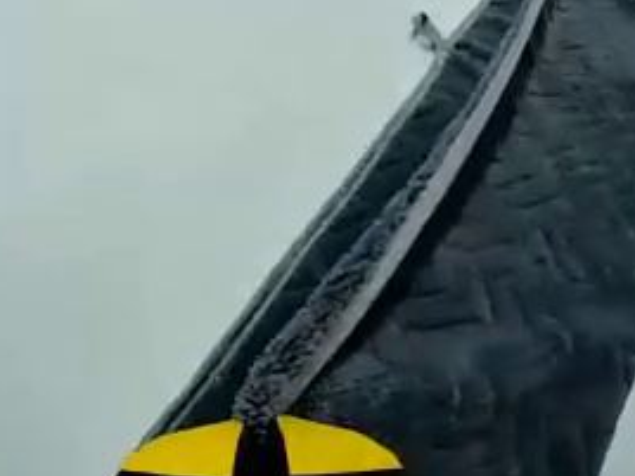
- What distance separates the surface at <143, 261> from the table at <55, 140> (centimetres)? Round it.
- about 11 centimetres
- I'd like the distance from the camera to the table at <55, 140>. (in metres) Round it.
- about 0.27 metres
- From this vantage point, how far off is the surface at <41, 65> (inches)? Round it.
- about 12 inches
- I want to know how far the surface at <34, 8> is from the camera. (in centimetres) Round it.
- about 35 centimetres
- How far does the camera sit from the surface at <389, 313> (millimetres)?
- about 211 millimetres
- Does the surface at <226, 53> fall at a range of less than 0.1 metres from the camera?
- nope
